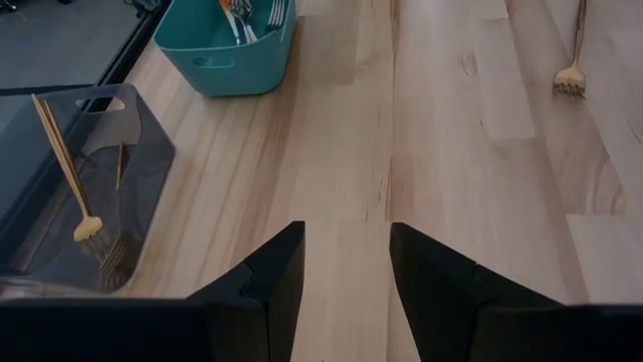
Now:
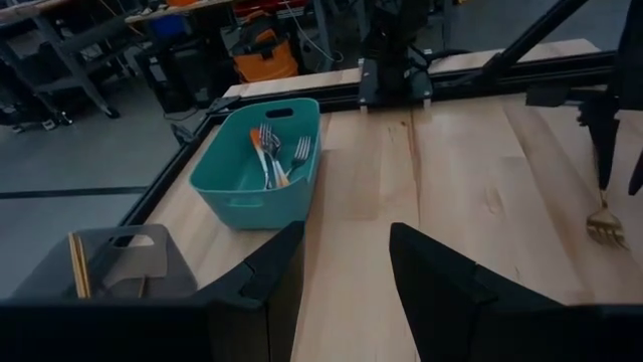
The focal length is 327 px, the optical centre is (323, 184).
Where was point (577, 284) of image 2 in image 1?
[533, 132]
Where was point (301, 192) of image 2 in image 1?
[274, 52]
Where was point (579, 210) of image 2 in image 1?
[550, 67]
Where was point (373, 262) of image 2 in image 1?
[346, 121]
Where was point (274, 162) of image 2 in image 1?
[246, 27]
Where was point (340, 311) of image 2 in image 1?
[313, 163]
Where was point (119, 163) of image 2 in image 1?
[82, 57]
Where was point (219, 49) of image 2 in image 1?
out of view
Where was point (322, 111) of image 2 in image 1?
out of view
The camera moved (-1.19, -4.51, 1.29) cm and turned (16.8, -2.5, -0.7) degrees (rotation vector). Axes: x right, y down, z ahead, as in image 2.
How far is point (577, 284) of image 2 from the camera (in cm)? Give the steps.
Same point in image 1: (533, 132)
Lens distortion: small
Corrected for the turn = (533, 132) rotated by (-16.8, 2.5, 0.7) degrees = (553, 231)
Disparity in y = 231 - 284 = -53 px
Pixels from centre = 231 - 184 = 47 px
Depth = (focal length × move down - pixels from centre × move ahead) / disparity = (327 × (-4.51) - 47 × 1.29) / (-53) = (-1474.77 - 60.63) / (-53) = -1535.4 / (-53) = 29.0 cm
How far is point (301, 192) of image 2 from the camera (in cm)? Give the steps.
Same point in image 1: (274, 52)
Lens distortion: small
Corrected for the turn = (274, 52) rotated by (-16.8, 2.5, 0.7) degrees = (292, 154)
Disparity in y = 154 - 192 = -38 px
Pixels from centre = 154 - 184 = -30 px
Depth = (focal length × move down - pixels from centre × move ahead) / disparity = (327 × (-4.51) - (-30) × 1.29) / (-38) = (-1474.77 - (-38.7)) / (-38) = -1436.07 / (-38) = 37.8 cm
